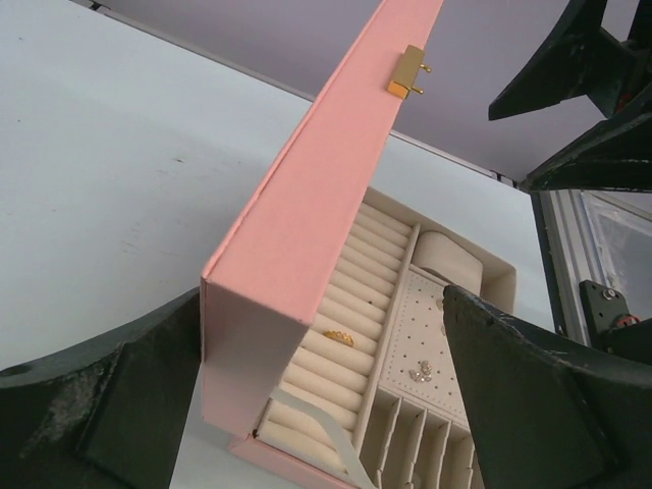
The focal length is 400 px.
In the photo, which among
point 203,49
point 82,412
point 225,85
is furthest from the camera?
point 203,49

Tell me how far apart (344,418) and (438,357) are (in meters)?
0.09

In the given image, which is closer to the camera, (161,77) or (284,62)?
(161,77)

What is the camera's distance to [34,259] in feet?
1.00

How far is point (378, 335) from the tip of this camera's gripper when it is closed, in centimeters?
16.3

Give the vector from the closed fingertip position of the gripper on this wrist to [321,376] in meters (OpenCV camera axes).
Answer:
(-0.004, 0.069, 0.120)

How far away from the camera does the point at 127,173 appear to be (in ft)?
1.21

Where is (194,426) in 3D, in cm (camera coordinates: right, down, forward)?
(-9.8, 12.9, 28.6)

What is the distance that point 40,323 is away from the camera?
0.28 m

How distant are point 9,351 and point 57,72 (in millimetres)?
285

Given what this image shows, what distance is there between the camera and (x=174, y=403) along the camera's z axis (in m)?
0.12

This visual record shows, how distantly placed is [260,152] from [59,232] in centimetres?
21.0

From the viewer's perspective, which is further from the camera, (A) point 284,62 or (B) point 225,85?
(A) point 284,62

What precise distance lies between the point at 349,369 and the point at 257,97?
35.4cm

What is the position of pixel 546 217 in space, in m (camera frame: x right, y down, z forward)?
(0.332, -0.046, 0.606)

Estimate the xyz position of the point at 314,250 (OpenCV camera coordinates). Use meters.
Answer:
(-0.004, 0.001, 0.098)

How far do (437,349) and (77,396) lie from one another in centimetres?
27.1

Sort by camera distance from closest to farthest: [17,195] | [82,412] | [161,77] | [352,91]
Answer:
[82,412]
[352,91]
[17,195]
[161,77]

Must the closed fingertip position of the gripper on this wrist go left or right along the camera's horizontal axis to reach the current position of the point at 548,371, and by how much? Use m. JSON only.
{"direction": "right", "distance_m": 0.045}

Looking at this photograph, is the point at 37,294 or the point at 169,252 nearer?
the point at 37,294

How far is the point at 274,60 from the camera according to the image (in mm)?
567

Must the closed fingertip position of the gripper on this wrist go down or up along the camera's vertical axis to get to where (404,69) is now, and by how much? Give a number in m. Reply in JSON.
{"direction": "up", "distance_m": 0.083}

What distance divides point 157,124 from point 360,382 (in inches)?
12.90

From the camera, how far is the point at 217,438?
0.941 ft

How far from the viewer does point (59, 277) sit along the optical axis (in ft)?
1.00

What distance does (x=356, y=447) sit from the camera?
245 millimetres

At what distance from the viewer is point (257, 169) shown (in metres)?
0.43
